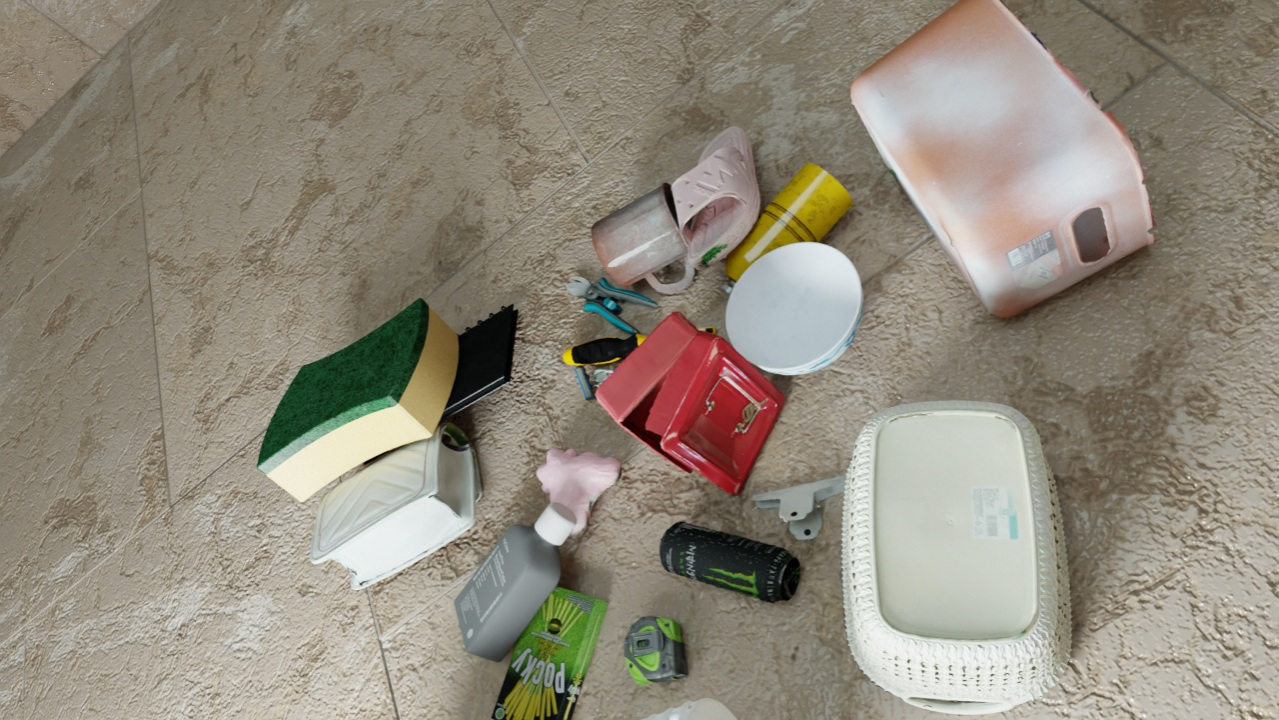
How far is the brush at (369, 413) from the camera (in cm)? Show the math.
Opposite edges: (256, 466), (458, 348)
Physical span across the line of sight ≈ 29.7 cm
Span in pixels = √((458 - 256)² + (466 - 348)²) = 234 px
Focal length ≈ 920 px
Depth = focal length × physical span / span in pixels = 920 × 29.7 / 234 = 116.8 cm
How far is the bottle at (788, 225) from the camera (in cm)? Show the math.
Opposite edges: (832, 175), (726, 291)
Physical span across the line of sight ≈ 17.4 cm
Span in pixels = √((832 - 726)² + (291 - 175)²) = 157 px
Depth = focal length × physical span / span in pixels = 920 × 17.4 / 157 = 102.0 cm
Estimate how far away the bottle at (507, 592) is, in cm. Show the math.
Opposite edges: (567, 507), (465, 648)
Physical span across the line of sight ≈ 18.6 cm
Span in pixels = √((567 - 465)² + (648 - 507)²) = 174 px
Depth = focal length × physical span / span in pixels = 920 × 18.6 / 174 = 98.3 cm
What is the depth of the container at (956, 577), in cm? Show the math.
Opposite edges: (956, 401), (956, 713)
Physical span across the line of sight ≈ 25.5 cm
Span in pixels = 713 - 401 = 312 px
Depth = focal length × physical span / span in pixels = 920 × 25.5 / 312 = 75.2 cm
